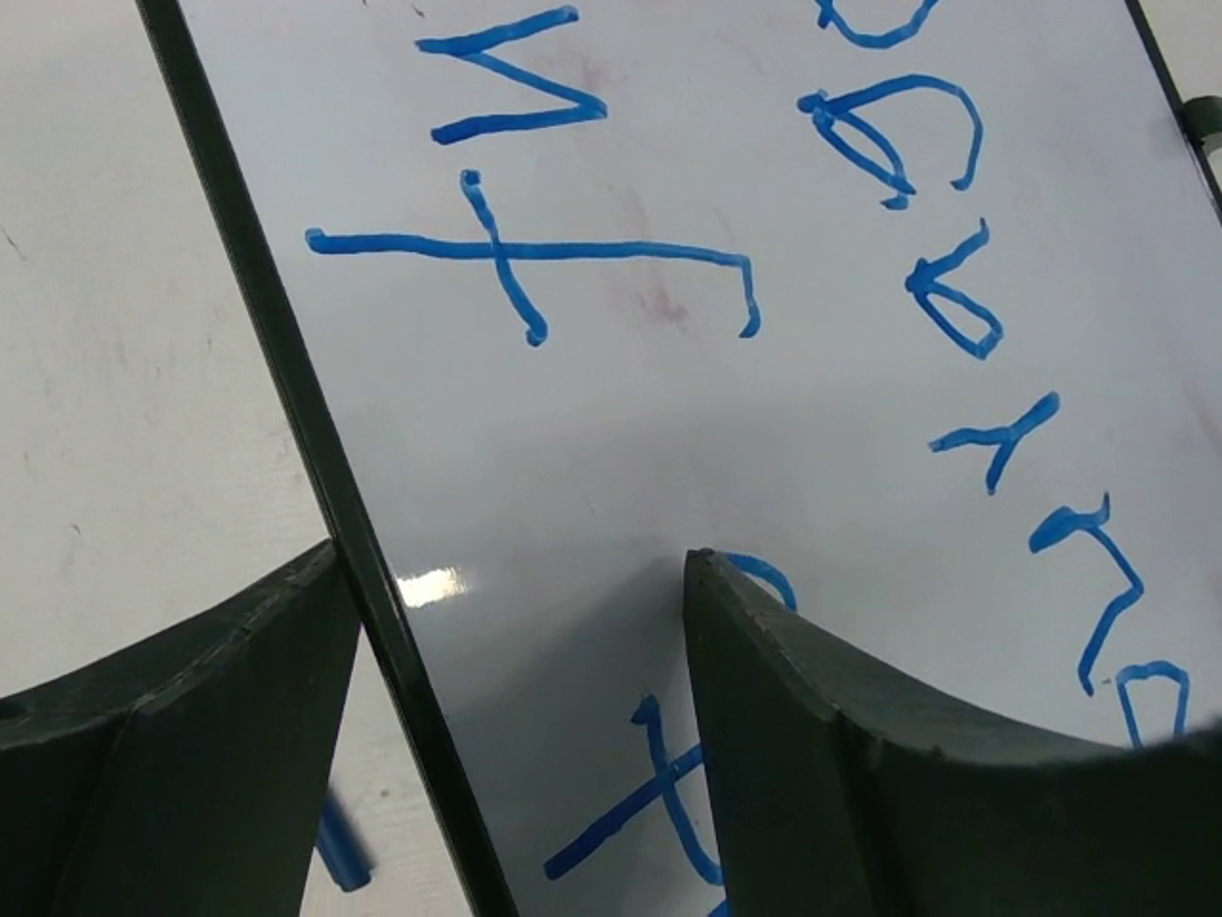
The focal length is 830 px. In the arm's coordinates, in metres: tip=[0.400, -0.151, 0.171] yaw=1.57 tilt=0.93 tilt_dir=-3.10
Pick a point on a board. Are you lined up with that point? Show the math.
Board: at (772, 285)
Spot straight below the gripper: (517, 562)
Offset right in the picture ~ 0.051 m
Offset up in the picture ~ 0.056 m
Picture right, in the arm's axes = (cos(yaw), sin(yaw)) = (cos(1.57), sin(1.57)) = (0.001, 1.000)
Picture up, in the arm's axes = (-sin(yaw), cos(yaw)) = (-1.000, 0.001)
Move = offset right * picture right + offset up * picture up = 0.051 * (0.001, 1.000) + 0.056 * (-1.000, 0.001) = (-0.056, 0.051) m
Target = tip + move = (0.400, -0.151) + (-0.056, 0.051) = (0.344, -0.100) m
Distance to move = sqrt((-0.056)**2 + 0.051**2) = 0.076 m
Lined up (within 0.02 m)? 0.076 >= 0.02, so no
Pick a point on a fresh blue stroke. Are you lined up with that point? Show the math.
Fresh blue stroke: at (367, 243)
Spot straight below the gripper: (517, 562)
Offset right in the picture ~ -0.025 m
Offset up in the picture ~ 0.055 m
Picture right, in the arm's axes = (cos(yaw), sin(yaw)) = (cos(1.57), sin(1.57)) = (0.001, 1.000)
Picture up, in the arm's axes = (-sin(yaw), cos(yaw)) = (-1.000, 0.001)
Move = offset right * picture right + offset up * picture up = -0.025 * (0.001, 1.000) + 0.055 * (-1.000, 0.001) = (-0.055, -0.025) m
Target = tip + move = (0.400, -0.151) + (-0.055, -0.025) = (0.345, -0.176) m
Distance to move = sqrt((-0.055)**2 + (-0.025)**2) = 0.060 m
Lined up (within 0.02 m)? 0.060 >= 0.02, so no
